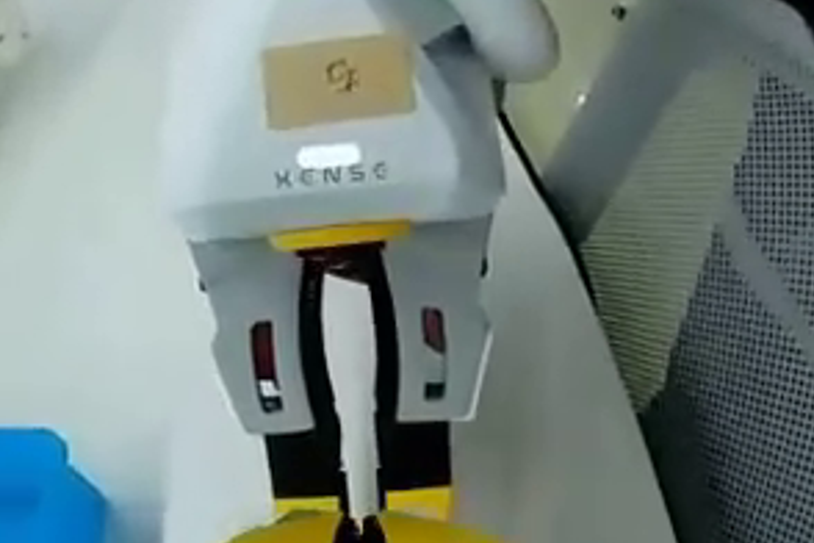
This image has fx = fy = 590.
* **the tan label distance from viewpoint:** 0.10 metres.
